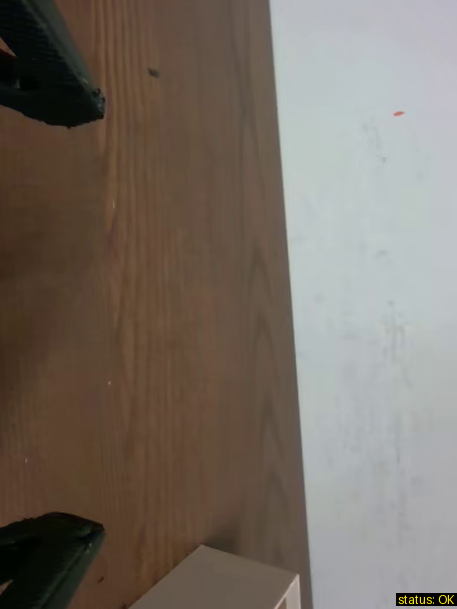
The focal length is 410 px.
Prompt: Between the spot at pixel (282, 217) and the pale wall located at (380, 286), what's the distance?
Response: about 171 millimeters

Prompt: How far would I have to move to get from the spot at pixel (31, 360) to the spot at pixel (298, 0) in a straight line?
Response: about 608 millimeters

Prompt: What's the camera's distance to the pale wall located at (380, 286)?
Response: about 539 millimeters

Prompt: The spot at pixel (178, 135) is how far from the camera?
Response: about 407 millimeters

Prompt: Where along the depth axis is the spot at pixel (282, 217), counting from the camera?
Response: about 606 millimeters

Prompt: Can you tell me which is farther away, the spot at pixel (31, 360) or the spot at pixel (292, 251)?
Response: the spot at pixel (292, 251)

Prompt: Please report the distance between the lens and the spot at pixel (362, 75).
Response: about 541 millimeters

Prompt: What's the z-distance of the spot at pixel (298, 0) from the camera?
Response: about 583 millimeters

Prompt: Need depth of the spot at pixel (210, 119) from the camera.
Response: about 459 millimeters

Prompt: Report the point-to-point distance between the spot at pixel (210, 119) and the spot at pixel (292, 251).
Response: about 223 millimeters

